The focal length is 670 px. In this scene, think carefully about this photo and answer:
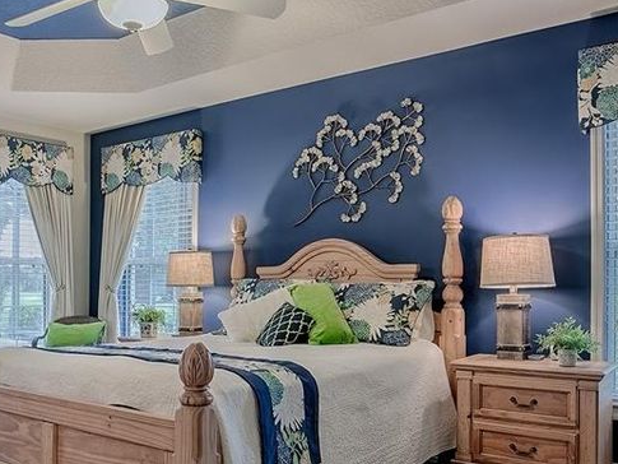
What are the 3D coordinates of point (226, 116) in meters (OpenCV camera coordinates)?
(-0.68, -0.91, 5.47)

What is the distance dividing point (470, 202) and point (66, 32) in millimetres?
2886

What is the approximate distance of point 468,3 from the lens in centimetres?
380

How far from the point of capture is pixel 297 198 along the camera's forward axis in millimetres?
5007

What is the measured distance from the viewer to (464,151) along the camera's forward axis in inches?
172

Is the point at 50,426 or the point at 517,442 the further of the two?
the point at 517,442

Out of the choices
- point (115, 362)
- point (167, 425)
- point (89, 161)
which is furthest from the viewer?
point (89, 161)

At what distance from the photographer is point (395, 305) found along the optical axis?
4.05 meters

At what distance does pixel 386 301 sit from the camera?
4.08 meters

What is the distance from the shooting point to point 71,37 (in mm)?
4674

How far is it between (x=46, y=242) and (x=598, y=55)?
437cm

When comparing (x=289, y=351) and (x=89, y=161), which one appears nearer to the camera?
(x=289, y=351)

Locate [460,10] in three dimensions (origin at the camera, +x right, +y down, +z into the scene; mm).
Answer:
(783, -1160, 3902)

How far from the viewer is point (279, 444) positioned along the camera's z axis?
2.43m

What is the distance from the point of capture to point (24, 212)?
225 inches

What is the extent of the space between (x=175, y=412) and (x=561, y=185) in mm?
2765

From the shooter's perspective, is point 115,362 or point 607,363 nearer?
point 115,362

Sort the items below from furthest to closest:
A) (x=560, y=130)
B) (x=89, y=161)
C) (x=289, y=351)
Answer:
(x=89, y=161)
(x=560, y=130)
(x=289, y=351)

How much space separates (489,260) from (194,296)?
2.28m

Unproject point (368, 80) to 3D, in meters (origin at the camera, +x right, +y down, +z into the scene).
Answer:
(0.38, -1.00, 4.79)

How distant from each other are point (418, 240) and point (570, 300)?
3.17 feet

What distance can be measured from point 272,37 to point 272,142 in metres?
1.00

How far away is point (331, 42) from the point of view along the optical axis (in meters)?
4.30
